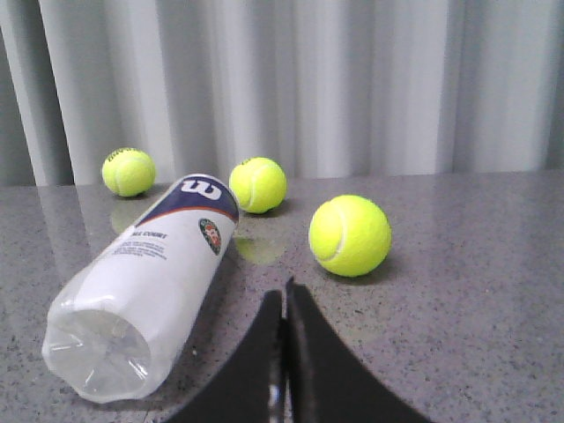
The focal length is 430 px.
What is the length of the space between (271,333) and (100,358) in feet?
0.569

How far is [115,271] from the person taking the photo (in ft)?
0.776

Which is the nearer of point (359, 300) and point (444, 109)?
point (359, 300)

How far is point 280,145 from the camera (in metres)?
0.683

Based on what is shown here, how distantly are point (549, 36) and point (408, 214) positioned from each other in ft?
1.092

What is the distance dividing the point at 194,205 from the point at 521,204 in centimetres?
38.9

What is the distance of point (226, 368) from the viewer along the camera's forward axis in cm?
7.7

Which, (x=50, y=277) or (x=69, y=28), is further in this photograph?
(x=69, y=28)

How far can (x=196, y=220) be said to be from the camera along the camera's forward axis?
1.042 feet

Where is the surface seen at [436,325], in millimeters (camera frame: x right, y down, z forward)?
(106, 84, 295)

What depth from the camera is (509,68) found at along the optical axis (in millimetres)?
617

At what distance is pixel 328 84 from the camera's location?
631 mm

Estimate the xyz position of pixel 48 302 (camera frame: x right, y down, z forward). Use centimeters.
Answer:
(-18.3, 8.1, 34.9)

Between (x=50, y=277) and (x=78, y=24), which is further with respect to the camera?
(x=78, y=24)

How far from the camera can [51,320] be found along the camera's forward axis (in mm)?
223

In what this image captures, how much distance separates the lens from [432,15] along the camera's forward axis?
0.595m

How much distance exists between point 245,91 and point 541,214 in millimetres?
410

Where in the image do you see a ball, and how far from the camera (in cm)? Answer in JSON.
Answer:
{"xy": [256, 183], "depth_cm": 48.6}
